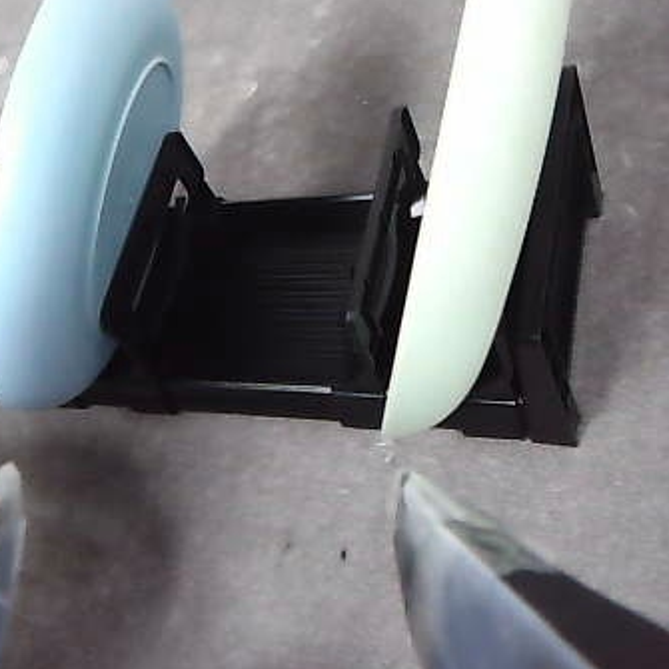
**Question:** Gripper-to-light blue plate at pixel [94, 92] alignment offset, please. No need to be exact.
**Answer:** To aim the arm at the light blue plate, jog it 4 cm to the left and 4 cm up.

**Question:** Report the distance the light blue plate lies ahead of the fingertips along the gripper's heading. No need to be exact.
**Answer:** Along the tool axis, the light blue plate sits beyond the tool tip by 20 cm.

